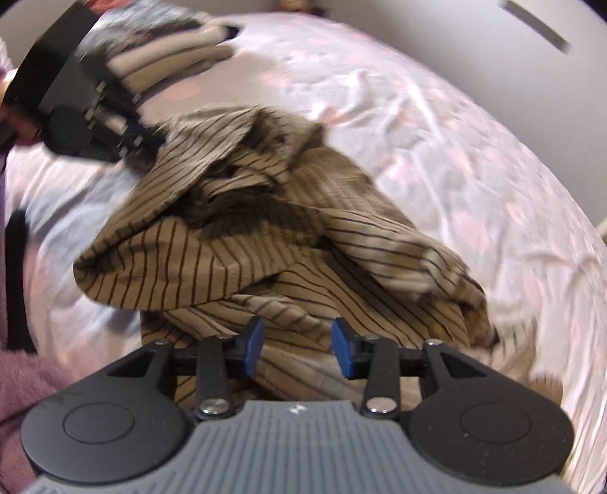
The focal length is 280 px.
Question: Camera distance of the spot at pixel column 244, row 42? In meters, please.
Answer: 0.55

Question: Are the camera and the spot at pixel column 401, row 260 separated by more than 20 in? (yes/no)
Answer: no

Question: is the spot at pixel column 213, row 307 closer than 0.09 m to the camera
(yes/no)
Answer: no

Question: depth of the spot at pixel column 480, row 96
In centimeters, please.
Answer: 122

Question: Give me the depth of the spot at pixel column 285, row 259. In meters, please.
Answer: 0.25

